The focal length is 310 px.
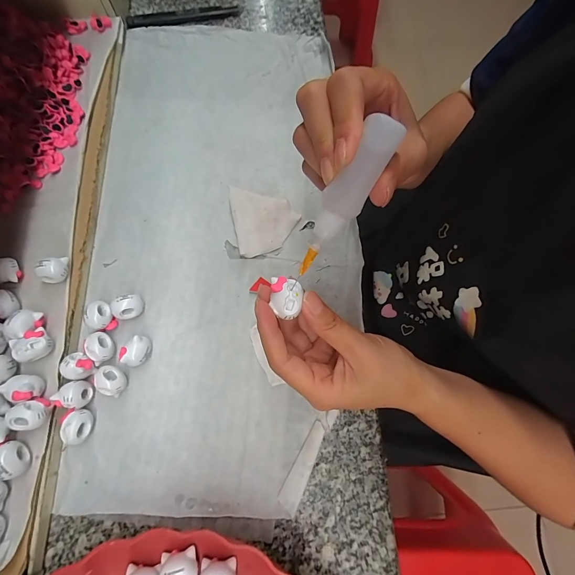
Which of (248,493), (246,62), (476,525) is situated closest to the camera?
(248,493)

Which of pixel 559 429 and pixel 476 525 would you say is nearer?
pixel 559 429

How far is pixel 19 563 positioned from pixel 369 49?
1.69m

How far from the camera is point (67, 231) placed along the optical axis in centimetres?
28.7

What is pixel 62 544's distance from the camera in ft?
0.77

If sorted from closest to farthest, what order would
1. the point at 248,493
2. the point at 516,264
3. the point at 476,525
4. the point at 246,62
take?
the point at 516,264 < the point at 248,493 < the point at 246,62 < the point at 476,525

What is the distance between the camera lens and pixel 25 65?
0.31 meters

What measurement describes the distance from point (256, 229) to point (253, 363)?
127 mm

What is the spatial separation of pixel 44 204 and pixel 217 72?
24.0 cm

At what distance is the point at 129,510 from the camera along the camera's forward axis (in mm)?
234

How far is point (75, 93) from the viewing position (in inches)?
13.13

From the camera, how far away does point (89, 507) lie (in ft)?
0.77

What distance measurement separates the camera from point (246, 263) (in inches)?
11.68

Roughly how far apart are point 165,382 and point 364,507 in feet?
0.62

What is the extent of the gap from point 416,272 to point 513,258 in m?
0.09

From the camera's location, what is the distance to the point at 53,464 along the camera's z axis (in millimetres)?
243

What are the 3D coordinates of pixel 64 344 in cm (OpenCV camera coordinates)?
(-18.7, 4.8, 26.0)

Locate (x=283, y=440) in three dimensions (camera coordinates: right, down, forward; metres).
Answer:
(-0.003, 0.125, 0.252)

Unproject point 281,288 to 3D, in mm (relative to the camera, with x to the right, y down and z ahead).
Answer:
(-3, 0, 190)

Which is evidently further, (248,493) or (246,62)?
(246,62)

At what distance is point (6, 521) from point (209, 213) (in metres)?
0.28

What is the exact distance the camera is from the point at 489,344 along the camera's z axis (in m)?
0.24

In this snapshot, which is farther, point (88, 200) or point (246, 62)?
point (246, 62)
